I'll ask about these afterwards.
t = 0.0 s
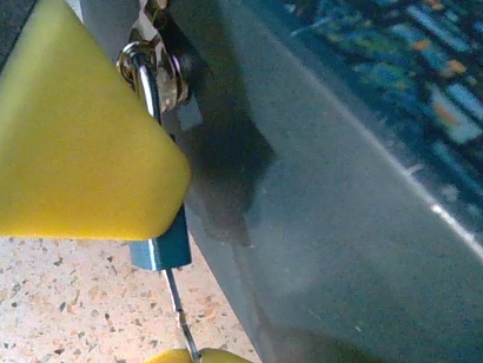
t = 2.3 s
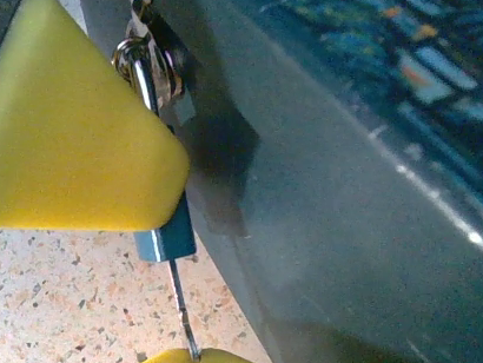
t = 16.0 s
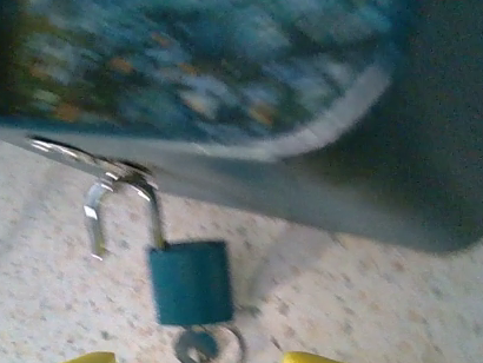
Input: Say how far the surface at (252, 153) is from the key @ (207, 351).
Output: 10.0 centimetres.
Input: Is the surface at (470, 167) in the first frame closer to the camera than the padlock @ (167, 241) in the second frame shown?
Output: Yes.
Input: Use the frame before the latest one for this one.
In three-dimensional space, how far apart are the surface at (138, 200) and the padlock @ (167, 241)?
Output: 1.1 centimetres.
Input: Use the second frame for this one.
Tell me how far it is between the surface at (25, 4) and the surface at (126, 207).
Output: 3.4 centimetres.
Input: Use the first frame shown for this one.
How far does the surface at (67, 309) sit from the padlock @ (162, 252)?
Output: 8.7 centimetres.
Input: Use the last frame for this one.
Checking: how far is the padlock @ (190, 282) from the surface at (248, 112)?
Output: 7.8 centimetres.
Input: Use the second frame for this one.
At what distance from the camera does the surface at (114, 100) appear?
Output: 7.1 centimetres.
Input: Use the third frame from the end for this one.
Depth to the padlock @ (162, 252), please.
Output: 8.4 centimetres.
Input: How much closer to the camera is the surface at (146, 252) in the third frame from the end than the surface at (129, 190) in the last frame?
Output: 11.0 centimetres.
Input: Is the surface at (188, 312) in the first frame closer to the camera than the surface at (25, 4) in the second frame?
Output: No.
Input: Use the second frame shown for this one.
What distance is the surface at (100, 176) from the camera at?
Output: 7.2 centimetres.
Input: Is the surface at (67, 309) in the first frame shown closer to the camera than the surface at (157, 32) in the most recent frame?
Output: No.
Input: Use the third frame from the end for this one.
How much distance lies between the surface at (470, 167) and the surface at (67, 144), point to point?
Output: 5.0 centimetres.
